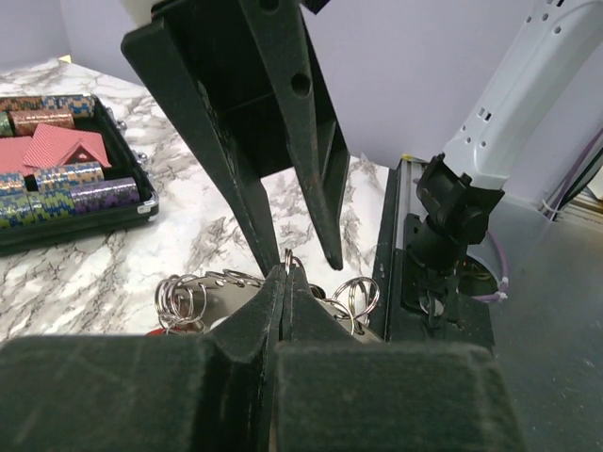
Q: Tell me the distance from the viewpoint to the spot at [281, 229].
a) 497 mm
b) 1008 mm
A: a
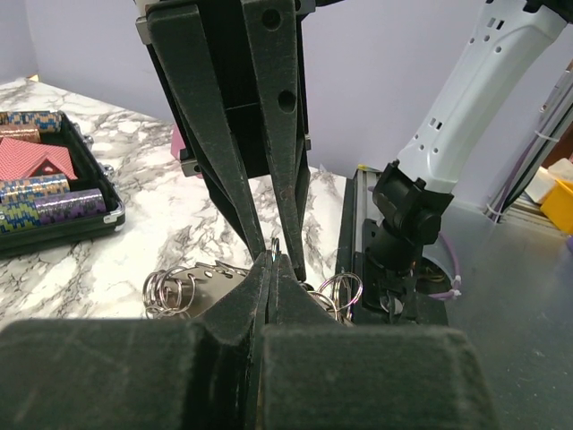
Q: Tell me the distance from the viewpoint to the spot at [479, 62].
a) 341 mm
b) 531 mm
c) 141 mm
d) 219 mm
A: a
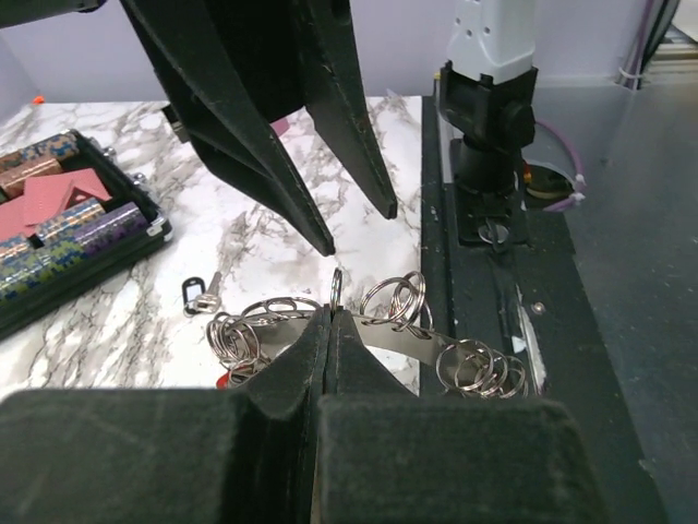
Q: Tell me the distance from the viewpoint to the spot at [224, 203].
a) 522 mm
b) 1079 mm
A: a
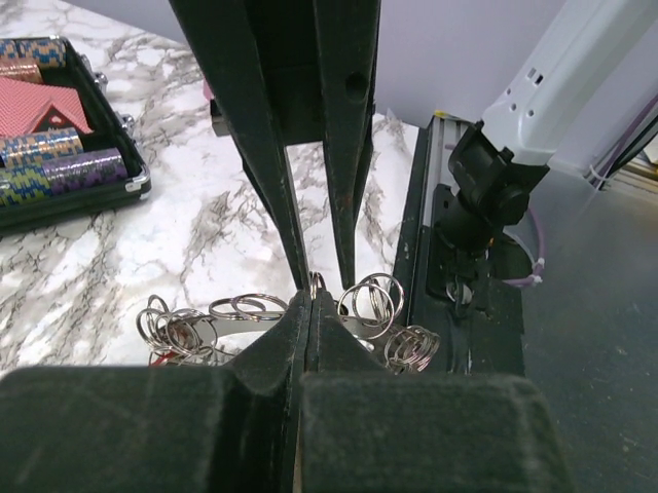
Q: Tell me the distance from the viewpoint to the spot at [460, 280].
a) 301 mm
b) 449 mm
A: b
